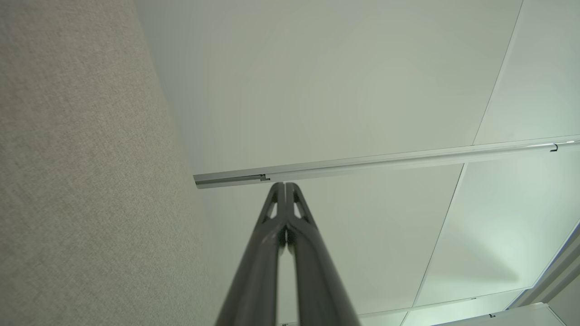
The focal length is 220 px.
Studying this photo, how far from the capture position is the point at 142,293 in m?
0.211

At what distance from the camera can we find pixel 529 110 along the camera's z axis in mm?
704

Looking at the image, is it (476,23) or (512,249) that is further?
(512,249)

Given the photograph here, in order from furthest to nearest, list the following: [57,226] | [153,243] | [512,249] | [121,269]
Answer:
[512,249] > [153,243] > [121,269] > [57,226]

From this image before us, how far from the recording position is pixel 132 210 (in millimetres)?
213

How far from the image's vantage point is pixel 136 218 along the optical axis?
0.218 m

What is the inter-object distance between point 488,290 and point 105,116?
1.771 metres

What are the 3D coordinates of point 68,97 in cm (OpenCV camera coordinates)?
(-16.4, -5.6, 15.7)

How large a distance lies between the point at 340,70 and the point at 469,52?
38.7 centimetres

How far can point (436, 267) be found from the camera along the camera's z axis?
1.070 m

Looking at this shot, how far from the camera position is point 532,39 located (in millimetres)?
596

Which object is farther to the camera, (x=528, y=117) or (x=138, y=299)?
(x=528, y=117)

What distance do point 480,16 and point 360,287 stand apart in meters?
1.141

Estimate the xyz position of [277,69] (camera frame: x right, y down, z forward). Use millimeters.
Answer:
(-34, -282, 599)

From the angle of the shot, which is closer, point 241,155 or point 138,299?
point 138,299

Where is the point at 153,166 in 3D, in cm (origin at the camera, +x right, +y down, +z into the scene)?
(-16.2, -0.7, 26.1)

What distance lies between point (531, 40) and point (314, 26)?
2.110 feet

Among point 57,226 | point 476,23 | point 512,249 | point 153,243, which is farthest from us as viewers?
point 512,249

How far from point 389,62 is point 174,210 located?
0.649 meters

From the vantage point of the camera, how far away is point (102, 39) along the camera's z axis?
198 mm

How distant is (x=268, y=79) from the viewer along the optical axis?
2.002ft

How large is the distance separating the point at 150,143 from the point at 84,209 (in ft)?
0.386

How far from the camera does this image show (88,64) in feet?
0.586
